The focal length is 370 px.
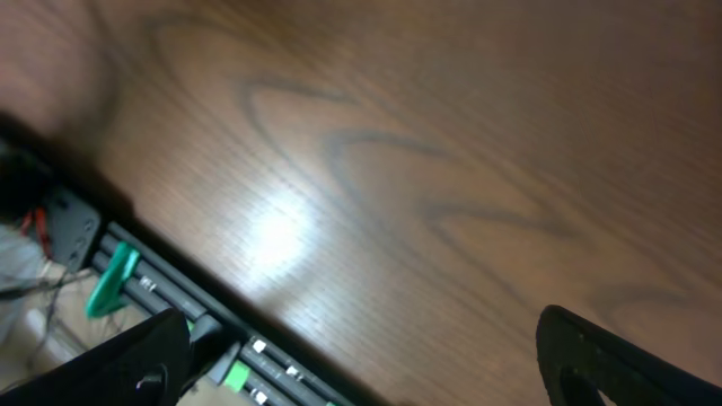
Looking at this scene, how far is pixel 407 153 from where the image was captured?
288mm

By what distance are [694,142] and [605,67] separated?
0.251 ft

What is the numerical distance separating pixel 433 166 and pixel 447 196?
1.01 inches

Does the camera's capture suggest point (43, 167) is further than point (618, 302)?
Yes

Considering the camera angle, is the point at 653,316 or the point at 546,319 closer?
the point at 546,319

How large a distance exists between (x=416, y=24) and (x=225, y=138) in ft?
0.61

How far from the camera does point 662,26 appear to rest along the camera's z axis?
0.795 feet

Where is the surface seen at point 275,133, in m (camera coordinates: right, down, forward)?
(-0.070, -0.058, 0.313)

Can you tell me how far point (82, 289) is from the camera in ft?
1.16

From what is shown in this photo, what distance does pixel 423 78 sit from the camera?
28.1 cm

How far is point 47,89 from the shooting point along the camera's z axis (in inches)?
14.49

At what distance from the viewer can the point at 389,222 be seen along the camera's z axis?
0.29 m

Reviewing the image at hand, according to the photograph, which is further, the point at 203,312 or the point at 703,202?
the point at 203,312

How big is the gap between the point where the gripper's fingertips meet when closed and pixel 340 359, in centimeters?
24.2

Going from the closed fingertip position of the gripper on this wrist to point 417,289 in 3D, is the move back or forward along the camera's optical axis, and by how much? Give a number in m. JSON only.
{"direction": "forward", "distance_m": 0.199}

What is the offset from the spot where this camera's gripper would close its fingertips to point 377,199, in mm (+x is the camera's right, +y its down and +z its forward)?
(16, -37, 202)

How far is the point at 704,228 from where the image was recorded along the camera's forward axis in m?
0.24

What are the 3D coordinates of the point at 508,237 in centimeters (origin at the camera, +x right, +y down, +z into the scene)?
(11.3, 2.7, 27.5)

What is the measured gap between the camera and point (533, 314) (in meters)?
0.27

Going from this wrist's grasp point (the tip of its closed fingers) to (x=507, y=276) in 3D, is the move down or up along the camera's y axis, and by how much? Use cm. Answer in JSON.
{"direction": "down", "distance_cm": 2.2}

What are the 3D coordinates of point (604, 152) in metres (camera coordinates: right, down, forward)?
(0.174, -0.034, 0.256)

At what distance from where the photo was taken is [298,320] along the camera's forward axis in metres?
0.32

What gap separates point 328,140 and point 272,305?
154 millimetres

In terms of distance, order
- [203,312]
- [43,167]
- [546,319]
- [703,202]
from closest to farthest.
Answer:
[546,319] → [703,202] → [203,312] → [43,167]

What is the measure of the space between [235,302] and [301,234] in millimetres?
94

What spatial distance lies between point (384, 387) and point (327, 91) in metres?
0.25

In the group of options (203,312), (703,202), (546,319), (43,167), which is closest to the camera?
(546,319)
